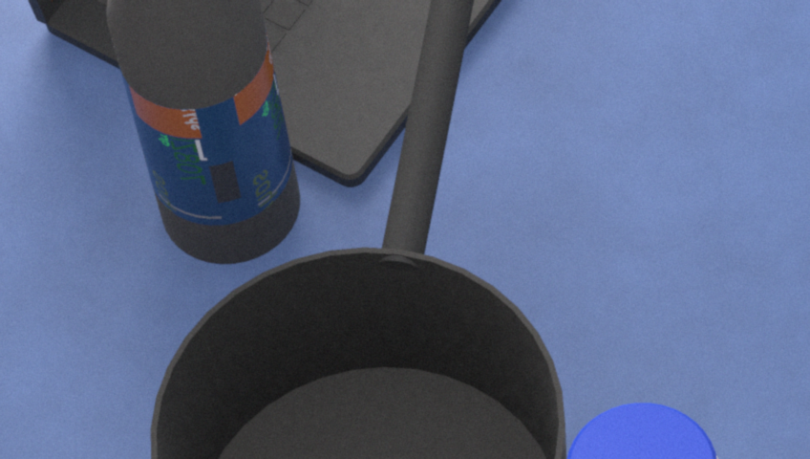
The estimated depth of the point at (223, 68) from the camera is 169 cm.
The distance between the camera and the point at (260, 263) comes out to 184 cm.
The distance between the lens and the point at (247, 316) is 172 cm.
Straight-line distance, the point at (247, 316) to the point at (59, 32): 28 cm.
